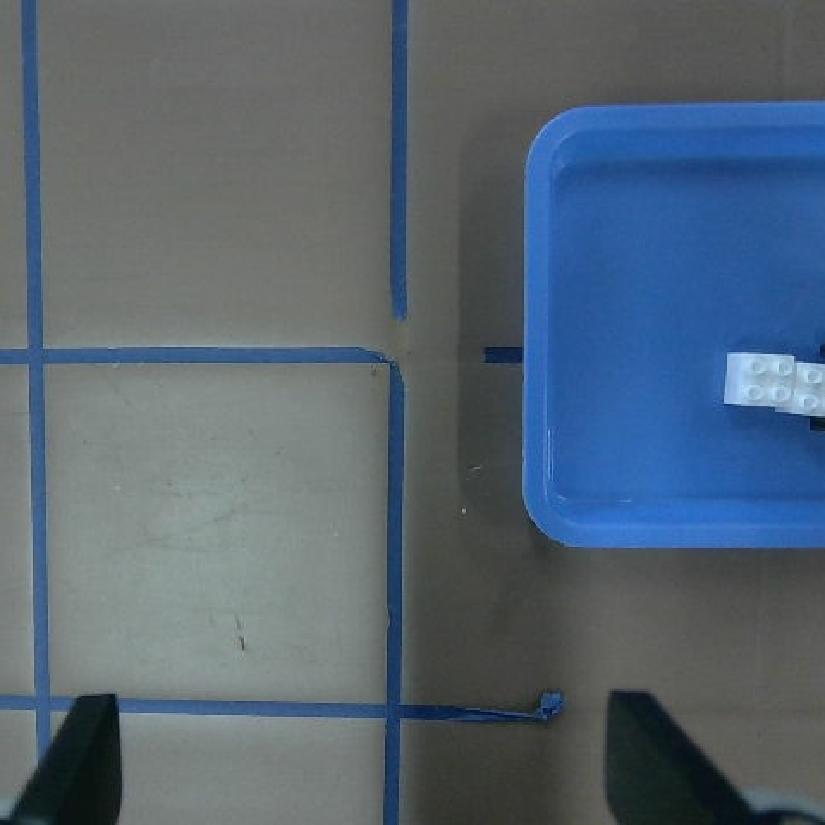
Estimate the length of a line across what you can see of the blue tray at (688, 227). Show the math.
Actual size ≈ 26.4 cm
Opposite edges: (687, 105), (687, 545)
Size in the image = 545 - 105 = 440 px
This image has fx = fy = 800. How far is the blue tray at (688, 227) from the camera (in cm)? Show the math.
Depth = focal length * actual size / size in the image = 800 * 26.4 / 440 = 48.0 cm
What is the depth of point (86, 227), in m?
0.530
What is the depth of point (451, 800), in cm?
54.2
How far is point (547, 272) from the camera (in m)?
0.483
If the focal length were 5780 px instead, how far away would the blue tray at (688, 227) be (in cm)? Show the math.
Depth = focal length * actual size / size in the image = 5780 * 26.4 / 440 = 346.8 cm
